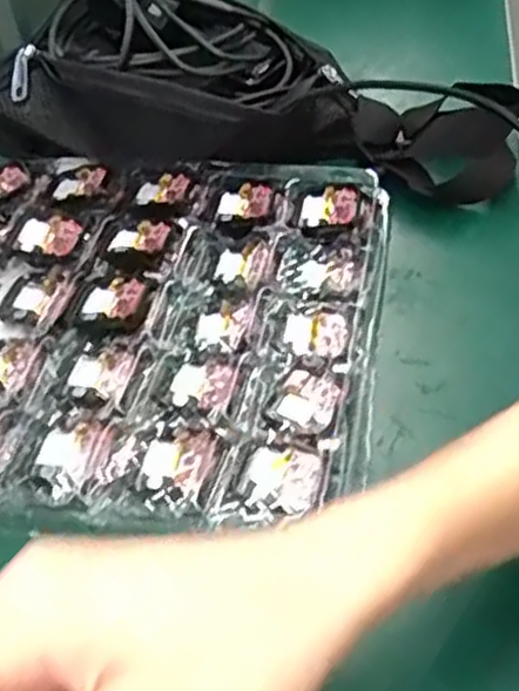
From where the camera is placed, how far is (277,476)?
1.292ft

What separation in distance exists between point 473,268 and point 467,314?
4.1 cm

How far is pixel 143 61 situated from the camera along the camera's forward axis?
21.06 inches

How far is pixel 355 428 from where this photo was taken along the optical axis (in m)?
0.42

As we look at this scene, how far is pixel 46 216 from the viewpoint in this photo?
52.2cm

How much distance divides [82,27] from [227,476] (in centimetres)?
37.8

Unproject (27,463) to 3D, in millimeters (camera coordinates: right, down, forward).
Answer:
(-112, 56, 416)

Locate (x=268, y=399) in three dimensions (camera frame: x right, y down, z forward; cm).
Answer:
(0.5, 2.7, 42.5)

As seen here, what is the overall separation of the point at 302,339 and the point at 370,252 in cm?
8.0

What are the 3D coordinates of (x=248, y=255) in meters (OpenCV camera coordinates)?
(-0.007, -0.056, 0.502)

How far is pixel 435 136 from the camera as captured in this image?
1.783 ft

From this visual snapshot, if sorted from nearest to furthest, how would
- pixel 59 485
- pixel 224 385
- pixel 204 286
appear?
pixel 59 485 < pixel 224 385 < pixel 204 286

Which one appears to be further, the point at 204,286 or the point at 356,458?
the point at 204,286

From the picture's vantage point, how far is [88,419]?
16.78 inches

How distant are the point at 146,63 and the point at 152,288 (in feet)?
0.55

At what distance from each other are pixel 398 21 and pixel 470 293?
1.555 ft

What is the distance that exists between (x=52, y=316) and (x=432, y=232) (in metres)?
0.24

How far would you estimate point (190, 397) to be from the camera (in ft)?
1.43

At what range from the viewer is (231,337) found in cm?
45.9

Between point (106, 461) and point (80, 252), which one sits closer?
point (106, 461)

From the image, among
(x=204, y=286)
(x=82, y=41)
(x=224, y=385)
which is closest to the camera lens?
(x=224, y=385)

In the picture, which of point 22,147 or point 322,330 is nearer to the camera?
point 322,330

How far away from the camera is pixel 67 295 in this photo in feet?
1.59
